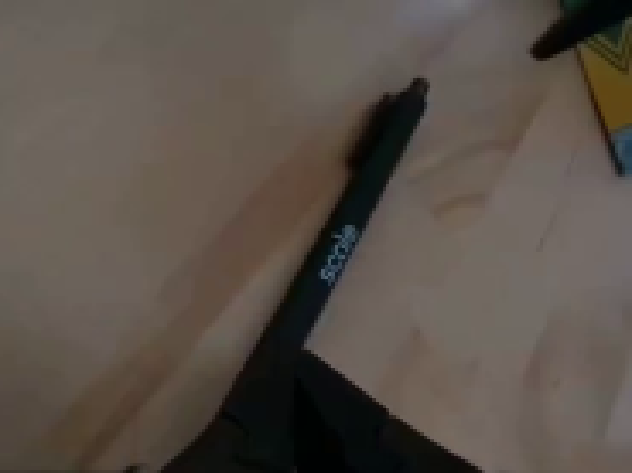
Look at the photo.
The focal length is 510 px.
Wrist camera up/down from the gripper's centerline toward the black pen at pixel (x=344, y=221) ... Up
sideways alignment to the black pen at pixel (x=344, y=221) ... Right 1.6 cm
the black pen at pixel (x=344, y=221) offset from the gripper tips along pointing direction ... 4.0 cm
